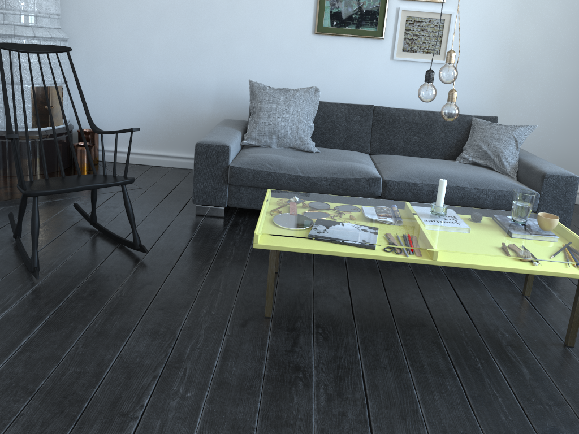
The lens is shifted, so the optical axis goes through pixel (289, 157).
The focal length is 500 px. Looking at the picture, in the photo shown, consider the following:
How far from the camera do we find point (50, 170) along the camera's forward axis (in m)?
3.83

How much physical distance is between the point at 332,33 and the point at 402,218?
7973 millimetres

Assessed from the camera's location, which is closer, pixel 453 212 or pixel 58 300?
pixel 58 300

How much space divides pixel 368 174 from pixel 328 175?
0.25m

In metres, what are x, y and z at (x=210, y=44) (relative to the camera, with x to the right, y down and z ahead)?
(-0.65, -0.93, 4.08)

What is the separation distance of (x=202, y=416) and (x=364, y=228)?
988cm

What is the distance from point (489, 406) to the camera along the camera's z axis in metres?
1.66

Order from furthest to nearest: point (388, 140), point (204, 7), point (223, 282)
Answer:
1. point (204, 7)
2. point (388, 140)
3. point (223, 282)

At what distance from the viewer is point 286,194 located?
12248 mm

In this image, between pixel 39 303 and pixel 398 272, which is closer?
pixel 39 303

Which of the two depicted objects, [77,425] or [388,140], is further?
[388,140]

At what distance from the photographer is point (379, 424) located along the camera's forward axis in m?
1.54

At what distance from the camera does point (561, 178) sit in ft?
9.91

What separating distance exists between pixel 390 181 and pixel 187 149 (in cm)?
195

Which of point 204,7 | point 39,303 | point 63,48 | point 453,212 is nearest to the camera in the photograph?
point 39,303

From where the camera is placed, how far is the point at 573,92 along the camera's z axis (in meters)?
4.03

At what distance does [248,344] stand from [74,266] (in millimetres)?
1024

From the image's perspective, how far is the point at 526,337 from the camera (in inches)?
82.2

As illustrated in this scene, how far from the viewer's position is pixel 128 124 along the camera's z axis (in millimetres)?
4254

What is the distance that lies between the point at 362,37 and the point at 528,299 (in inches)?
92.5

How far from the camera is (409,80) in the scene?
407 cm

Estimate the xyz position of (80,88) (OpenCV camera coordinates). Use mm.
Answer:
(-1171, -387, 2784)

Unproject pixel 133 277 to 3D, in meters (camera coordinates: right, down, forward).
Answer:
(-0.72, 0.56, 2.32)
